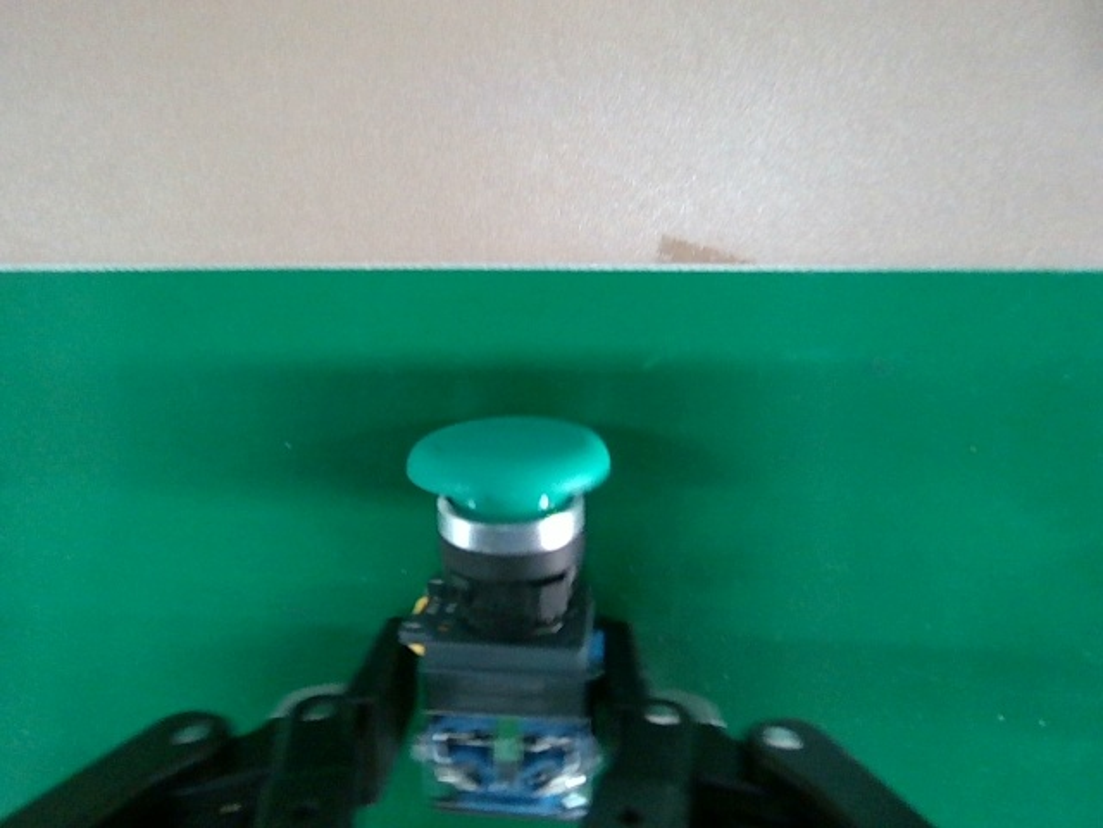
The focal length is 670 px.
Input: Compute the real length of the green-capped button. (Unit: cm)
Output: ~3.9 cm
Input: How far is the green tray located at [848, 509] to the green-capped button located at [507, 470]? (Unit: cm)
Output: ~7.3 cm
